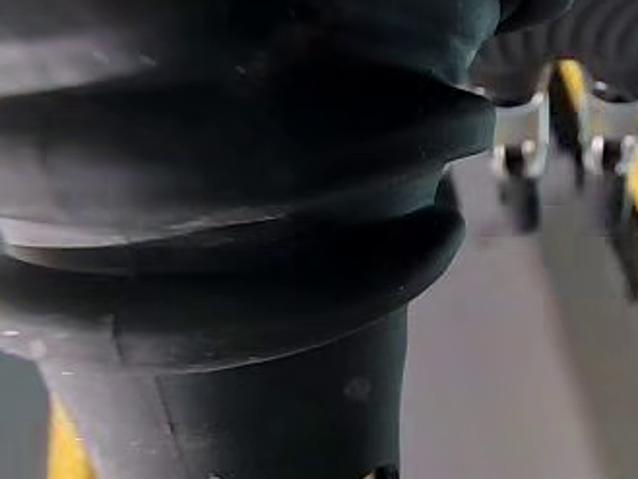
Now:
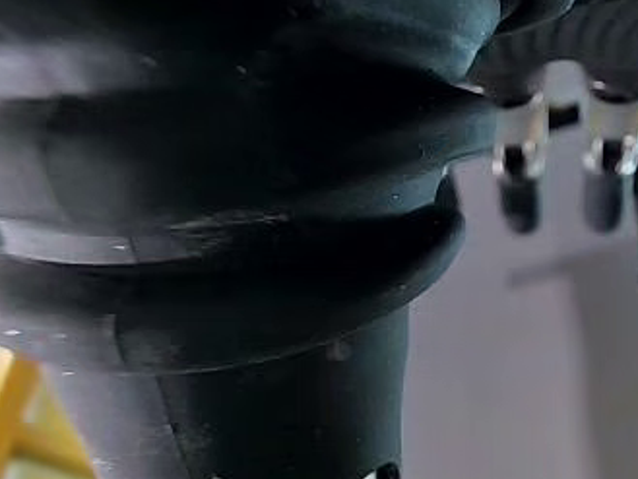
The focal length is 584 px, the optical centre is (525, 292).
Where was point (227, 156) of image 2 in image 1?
on the gripper
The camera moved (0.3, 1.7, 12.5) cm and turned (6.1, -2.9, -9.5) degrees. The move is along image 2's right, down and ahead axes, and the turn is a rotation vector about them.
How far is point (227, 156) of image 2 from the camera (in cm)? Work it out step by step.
Same point in image 1: it moves with the camera, so can't triangulate
Depth ≈ 4.9 cm
